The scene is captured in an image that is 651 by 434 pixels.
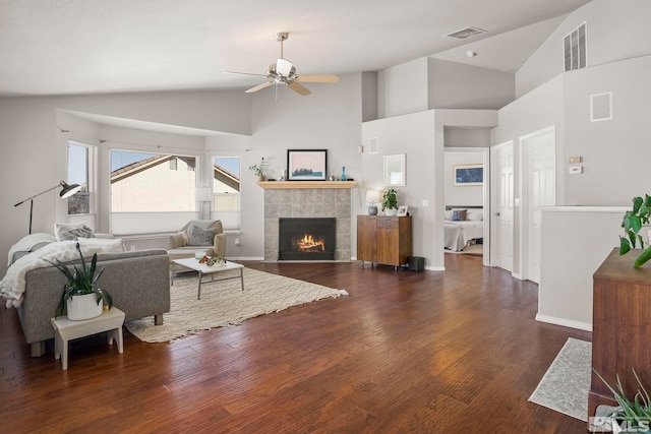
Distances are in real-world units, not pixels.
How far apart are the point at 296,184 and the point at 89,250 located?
4408 mm

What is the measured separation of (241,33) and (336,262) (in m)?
4.41

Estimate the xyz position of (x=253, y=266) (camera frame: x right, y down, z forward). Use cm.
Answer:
(-135, 94, 675)

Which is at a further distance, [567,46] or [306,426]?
[567,46]

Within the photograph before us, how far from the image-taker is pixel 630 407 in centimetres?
134

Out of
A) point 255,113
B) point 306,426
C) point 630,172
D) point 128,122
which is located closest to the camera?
point 306,426

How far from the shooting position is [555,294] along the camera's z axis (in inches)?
137

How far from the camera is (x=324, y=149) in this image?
734 centimetres

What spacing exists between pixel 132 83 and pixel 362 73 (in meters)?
4.08

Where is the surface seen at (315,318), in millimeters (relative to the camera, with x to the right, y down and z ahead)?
(-101, 1062, 3740)

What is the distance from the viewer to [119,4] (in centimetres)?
318

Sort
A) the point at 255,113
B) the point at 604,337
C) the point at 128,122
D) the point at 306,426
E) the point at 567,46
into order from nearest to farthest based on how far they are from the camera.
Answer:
the point at 604,337 < the point at 306,426 < the point at 567,46 < the point at 128,122 < the point at 255,113

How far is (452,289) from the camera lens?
493cm

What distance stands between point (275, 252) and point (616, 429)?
252 inches

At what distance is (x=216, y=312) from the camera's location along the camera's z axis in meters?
3.89

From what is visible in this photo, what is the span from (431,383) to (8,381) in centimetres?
287

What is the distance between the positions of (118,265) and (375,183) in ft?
15.8

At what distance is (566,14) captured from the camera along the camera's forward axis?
4844 mm

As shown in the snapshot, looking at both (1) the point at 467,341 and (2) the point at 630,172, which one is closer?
(1) the point at 467,341

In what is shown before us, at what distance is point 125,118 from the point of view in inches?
237

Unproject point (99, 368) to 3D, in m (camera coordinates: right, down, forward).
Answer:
(-1.67, 1.12, 2.64)

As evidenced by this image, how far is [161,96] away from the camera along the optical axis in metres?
6.38
